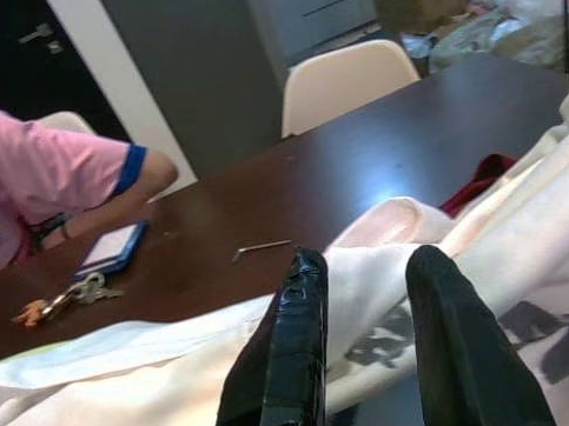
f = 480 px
Q1. Which is more close to camera, point <283, 298> or the shirt at <521, 244>?
A1. Point <283, 298>.

Q2. Which one is closer to the lens, point <477, 340> or point <350, 374>, in this image?
A2. Point <477, 340>.

Q3. Length of the straight line joining point <284, 339> and the shirt at <521, 244>?
A3. ~68 mm.

Q4. What's the as-the-crow-flies distance from point <51, 187> to point <496, 172>?
A4. ~631 mm.

Q5. What's the length of the vector from point <477, 340> to point <350, 374>?
A5. ~47 mm.

Q6. How far off is point <54, 211> from whoever took this picture?
A6. ~774 mm.

